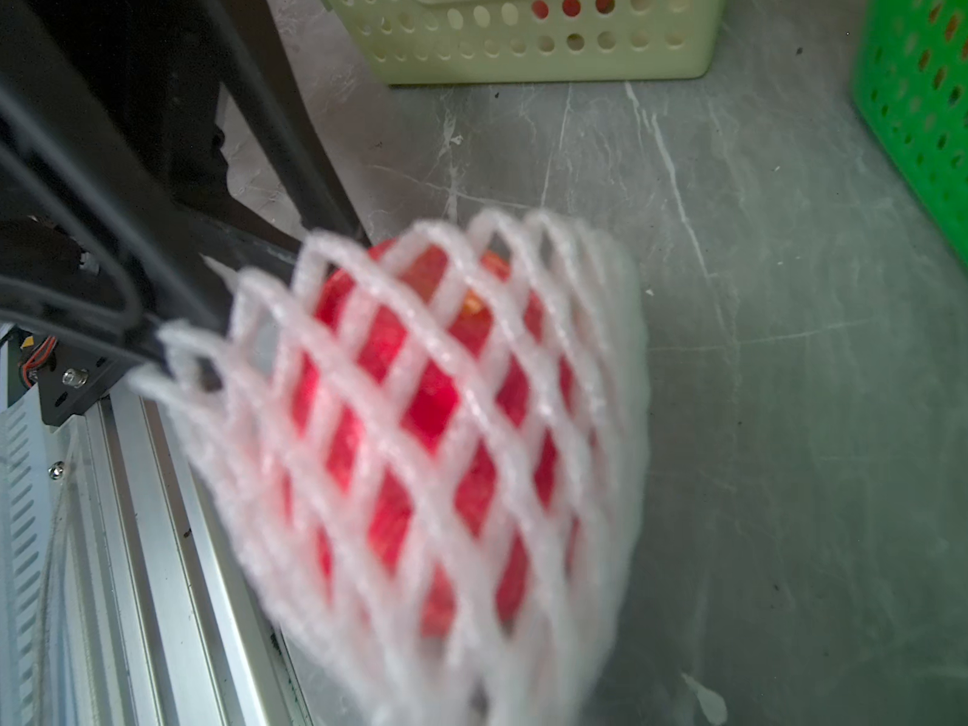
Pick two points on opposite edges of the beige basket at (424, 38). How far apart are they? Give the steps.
Actual size: about 18.3 cm
Edges: (355, 40), (714, 40)
Size in the image = 714 - 355 = 359 px
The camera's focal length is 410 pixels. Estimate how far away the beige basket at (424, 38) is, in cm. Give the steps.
Distance from the camera = focal length * actual size / size in the image = 410 * 18.3 / 359 = 20.9 cm
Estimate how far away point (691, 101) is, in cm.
18.9
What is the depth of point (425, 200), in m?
0.220
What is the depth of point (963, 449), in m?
0.121
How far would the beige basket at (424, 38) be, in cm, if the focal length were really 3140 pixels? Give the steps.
Distance from the camera = focal length * actual size / size in the image = 3140 * 18.3 / 359 = 160.1 cm
